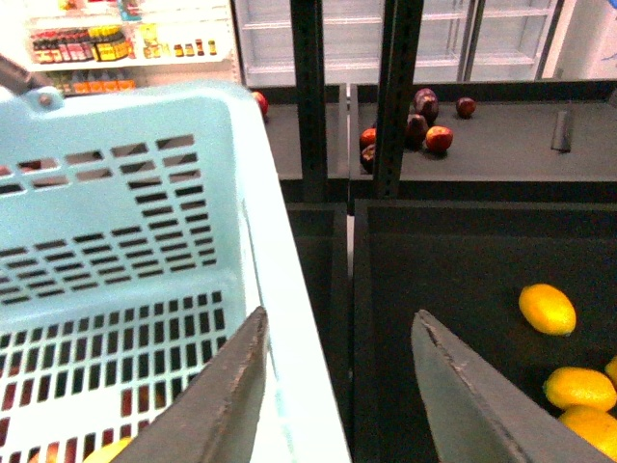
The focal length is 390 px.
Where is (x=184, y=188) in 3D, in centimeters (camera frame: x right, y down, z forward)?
(-10.3, -4.0, 31.7)

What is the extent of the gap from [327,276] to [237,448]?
0.638 m

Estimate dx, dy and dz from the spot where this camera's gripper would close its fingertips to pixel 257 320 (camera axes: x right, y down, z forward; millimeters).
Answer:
(-20, -2, -9)

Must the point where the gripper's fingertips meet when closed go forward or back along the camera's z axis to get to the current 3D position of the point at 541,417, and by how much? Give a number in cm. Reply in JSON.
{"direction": "back", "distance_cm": 3.6}

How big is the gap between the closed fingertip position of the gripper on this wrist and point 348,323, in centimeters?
52.4

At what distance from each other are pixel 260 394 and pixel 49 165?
0.864 ft

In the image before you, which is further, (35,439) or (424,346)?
(35,439)

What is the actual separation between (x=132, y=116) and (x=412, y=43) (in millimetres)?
520

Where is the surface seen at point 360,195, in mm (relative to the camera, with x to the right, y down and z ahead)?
(116, -92, 868)

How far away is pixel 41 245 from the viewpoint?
31.2 centimetres

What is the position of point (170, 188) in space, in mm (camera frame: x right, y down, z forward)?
(-107, -37, 295)

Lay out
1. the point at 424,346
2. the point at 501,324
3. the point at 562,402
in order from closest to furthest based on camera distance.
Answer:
the point at 424,346 < the point at 562,402 < the point at 501,324

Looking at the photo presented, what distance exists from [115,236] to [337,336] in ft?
1.174

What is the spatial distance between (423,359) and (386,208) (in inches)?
27.11

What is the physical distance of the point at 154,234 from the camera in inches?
12.91

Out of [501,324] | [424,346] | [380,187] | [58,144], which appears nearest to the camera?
[424,346]

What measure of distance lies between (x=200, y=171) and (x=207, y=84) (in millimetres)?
66

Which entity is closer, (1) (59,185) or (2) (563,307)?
(1) (59,185)

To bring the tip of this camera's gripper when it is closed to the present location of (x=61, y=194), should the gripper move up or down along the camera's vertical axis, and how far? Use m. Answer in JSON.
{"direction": "up", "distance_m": 0.053}

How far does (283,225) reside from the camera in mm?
190

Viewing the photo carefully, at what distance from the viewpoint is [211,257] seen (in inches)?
14.41

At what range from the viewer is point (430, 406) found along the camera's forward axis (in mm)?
89

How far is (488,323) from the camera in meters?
0.618

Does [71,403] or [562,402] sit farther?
[562,402]

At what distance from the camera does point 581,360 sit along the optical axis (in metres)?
0.556

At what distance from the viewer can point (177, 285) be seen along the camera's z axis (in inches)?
14.77

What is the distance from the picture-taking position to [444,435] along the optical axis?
0.082 metres
